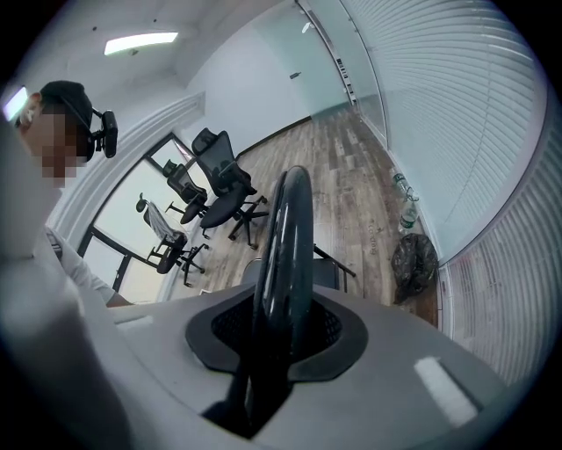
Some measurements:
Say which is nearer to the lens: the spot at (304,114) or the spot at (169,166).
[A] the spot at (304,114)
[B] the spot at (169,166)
[B]
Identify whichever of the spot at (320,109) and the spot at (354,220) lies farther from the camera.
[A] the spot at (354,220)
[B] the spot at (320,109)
[B]
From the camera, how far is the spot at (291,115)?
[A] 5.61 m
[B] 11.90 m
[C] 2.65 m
[C]
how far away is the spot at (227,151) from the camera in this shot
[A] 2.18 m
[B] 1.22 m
[B]
